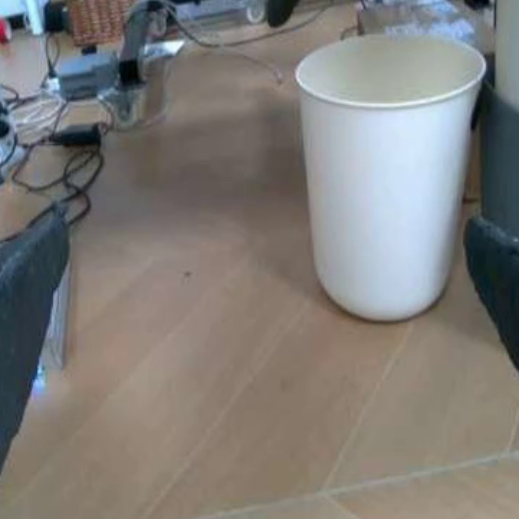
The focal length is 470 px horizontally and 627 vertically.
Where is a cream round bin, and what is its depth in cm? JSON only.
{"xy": [388, 135], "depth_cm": 50.8}
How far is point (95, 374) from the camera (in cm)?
65.4
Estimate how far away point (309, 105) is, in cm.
57.1
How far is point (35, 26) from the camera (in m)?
2.340
